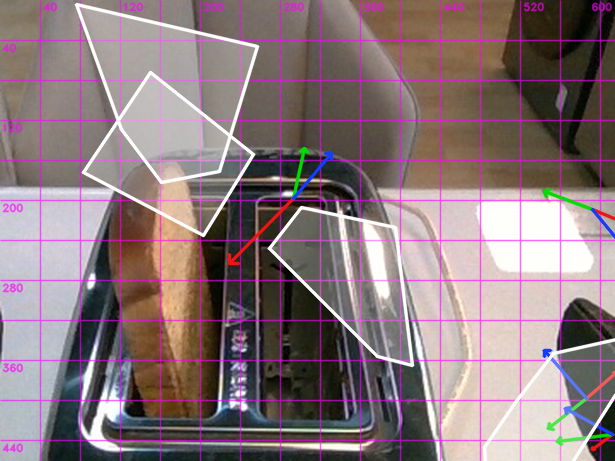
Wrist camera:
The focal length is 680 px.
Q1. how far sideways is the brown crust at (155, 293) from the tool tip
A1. 0.035 metres to the left

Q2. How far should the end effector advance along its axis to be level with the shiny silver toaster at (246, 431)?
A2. approximately 0.092 metres

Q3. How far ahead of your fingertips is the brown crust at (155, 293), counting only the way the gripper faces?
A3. approximately 0.132 metres

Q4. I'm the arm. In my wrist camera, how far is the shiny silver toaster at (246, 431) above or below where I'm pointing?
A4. 0.140 metres down

